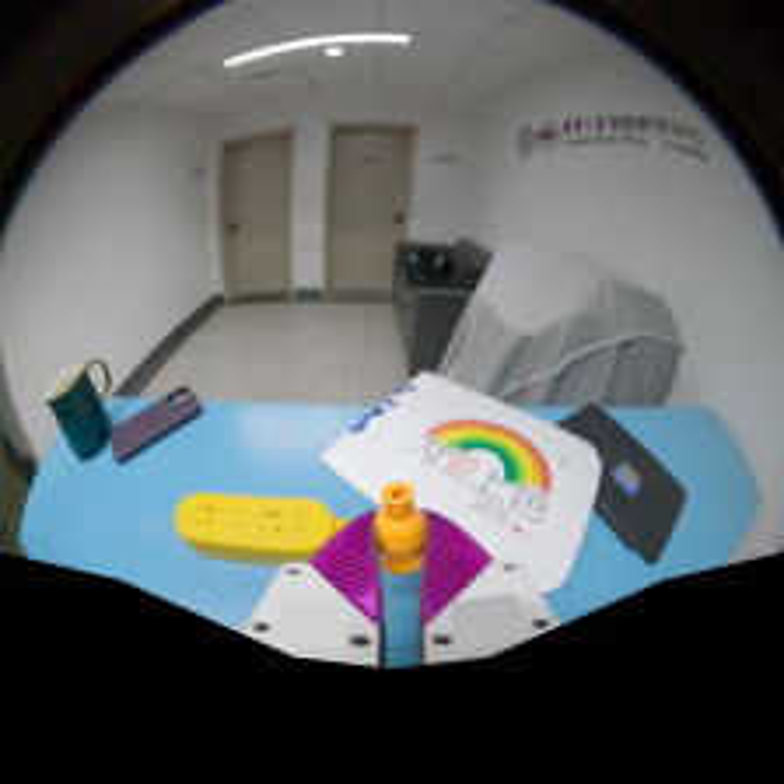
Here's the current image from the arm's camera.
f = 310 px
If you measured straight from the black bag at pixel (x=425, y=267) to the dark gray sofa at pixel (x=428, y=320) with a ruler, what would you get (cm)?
About 104.5 centimeters, straight-line.
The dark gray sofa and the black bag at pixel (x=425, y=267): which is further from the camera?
The black bag is further.
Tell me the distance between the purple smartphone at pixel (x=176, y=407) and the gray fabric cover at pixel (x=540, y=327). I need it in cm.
My estimate is 72.3 centimeters.
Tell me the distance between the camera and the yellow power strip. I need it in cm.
The depth is 22.0 centimeters.
